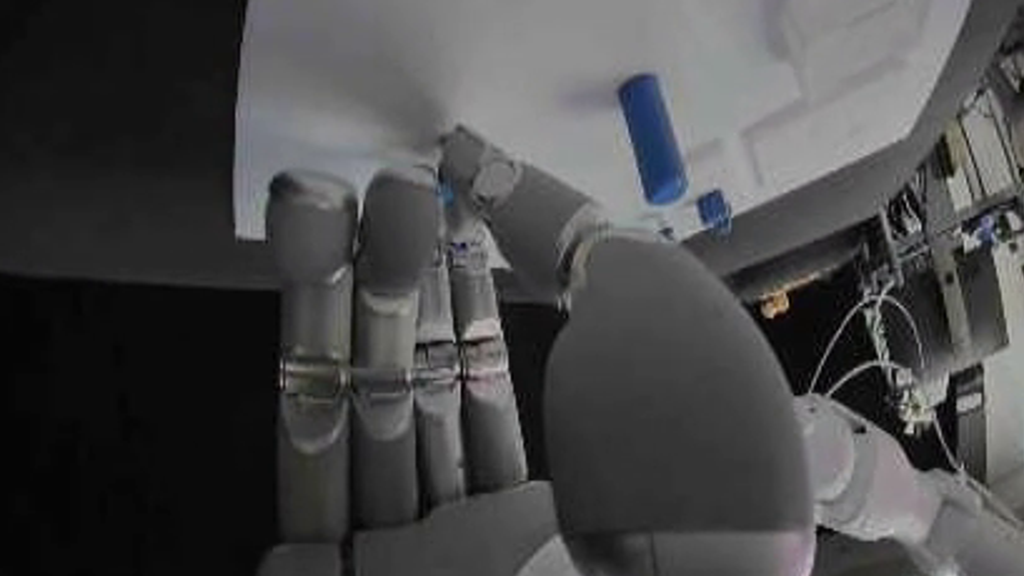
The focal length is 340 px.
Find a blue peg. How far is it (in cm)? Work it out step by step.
Location: (652, 141)
Edges: (636, 77), (670, 203)
Apparent size = sqrt((670 - 636)^2 + (203 - 77)^2) = 131 px
Real size ≈ 4.1 cm
Distance from the camera = focal length * real size / apparent size = 340 * 4.1 / 131 = 10.6 cm
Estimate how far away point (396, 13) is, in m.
0.080
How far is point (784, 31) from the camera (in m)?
0.100
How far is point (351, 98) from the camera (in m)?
0.102
